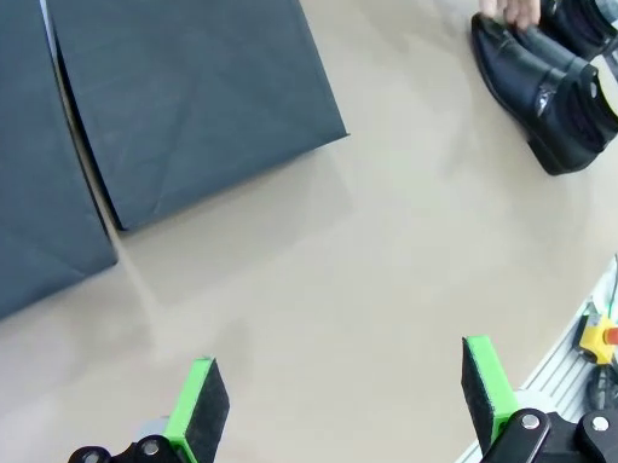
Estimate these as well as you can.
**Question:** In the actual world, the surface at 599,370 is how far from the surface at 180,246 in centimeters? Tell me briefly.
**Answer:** Close to 83.4 cm.

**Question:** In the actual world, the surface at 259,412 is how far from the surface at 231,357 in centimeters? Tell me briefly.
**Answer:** Close to 5.8 cm.

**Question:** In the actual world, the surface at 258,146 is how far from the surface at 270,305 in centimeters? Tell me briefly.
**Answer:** Close to 14.5 cm.

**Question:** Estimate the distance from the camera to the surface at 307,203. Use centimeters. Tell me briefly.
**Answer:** I'd say 43.3 cm.

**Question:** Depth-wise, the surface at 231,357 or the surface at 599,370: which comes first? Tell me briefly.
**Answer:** The surface at 231,357 is closest.

